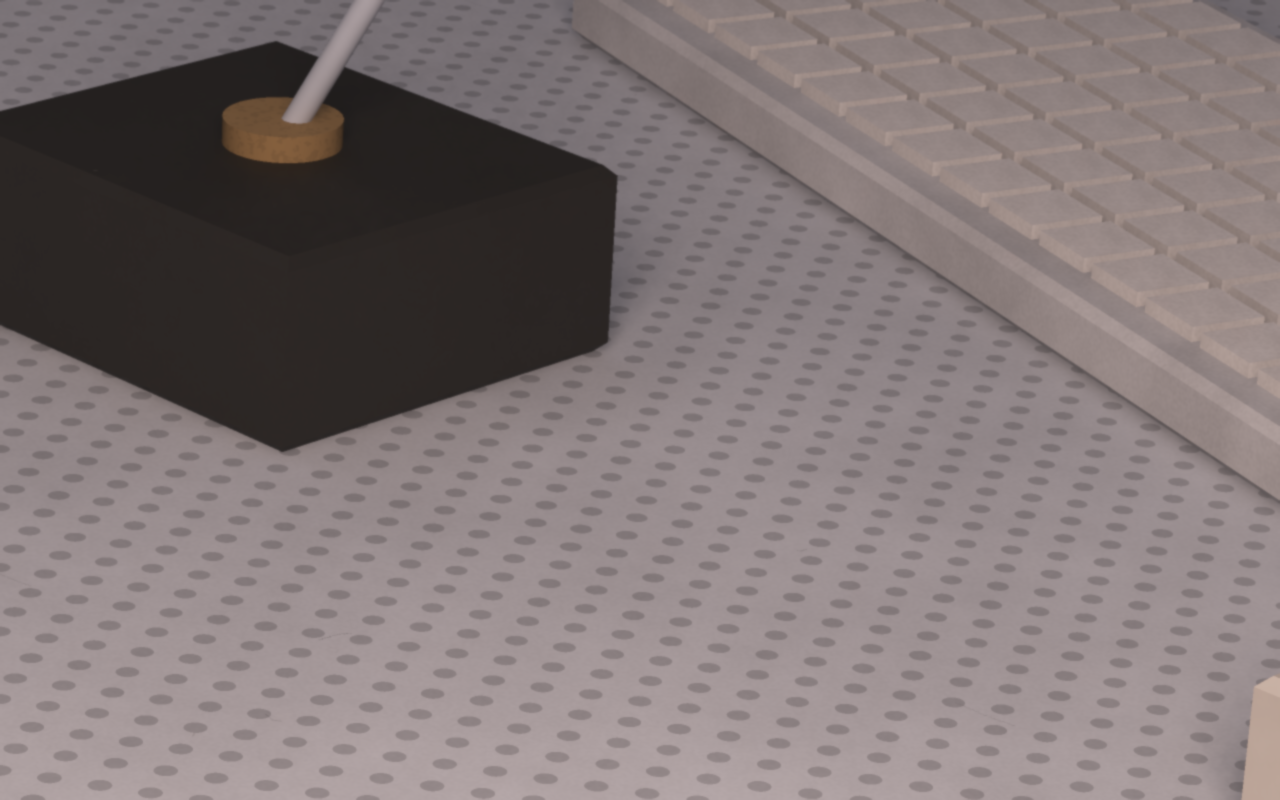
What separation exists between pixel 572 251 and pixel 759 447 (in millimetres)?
55

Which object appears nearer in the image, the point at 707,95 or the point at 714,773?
the point at 714,773

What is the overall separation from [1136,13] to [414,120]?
0.735 ft

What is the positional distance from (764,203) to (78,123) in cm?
15.9

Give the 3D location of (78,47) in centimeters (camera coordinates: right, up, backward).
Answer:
(-12.1, 7.6, -115.7)

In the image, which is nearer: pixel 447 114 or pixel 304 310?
pixel 304 310

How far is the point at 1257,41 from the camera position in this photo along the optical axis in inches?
45.37

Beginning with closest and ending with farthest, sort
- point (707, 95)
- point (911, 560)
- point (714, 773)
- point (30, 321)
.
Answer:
1. point (714, 773)
2. point (911, 560)
3. point (30, 321)
4. point (707, 95)

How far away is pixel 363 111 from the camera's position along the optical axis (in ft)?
3.329

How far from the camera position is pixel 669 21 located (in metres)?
1.152

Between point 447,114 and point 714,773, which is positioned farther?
point 447,114

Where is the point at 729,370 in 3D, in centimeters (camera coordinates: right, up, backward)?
(1.7, 0.6, -100.3)

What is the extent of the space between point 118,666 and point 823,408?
0.174 metres

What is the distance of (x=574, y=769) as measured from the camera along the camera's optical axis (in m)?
0.842

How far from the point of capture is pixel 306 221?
95.7 cm

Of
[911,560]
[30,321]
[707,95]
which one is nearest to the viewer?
[911,560]

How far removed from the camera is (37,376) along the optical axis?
0.981m

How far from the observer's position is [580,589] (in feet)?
2.974

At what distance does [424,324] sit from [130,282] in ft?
0.177

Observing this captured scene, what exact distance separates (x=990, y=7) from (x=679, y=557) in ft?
0.907

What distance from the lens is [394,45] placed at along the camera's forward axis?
117.1 cm

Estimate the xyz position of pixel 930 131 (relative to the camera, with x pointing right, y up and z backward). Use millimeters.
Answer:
(59, 55, -1088)

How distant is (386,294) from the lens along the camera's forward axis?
0.959 meters
